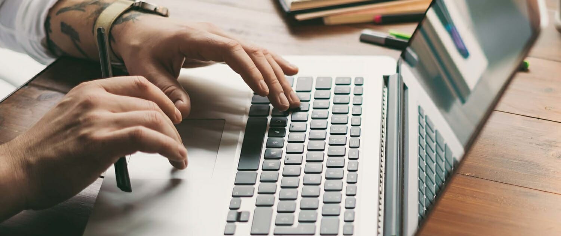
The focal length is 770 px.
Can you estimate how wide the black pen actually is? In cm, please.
approx. 0.9 centimeters
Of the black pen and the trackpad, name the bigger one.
the black pen
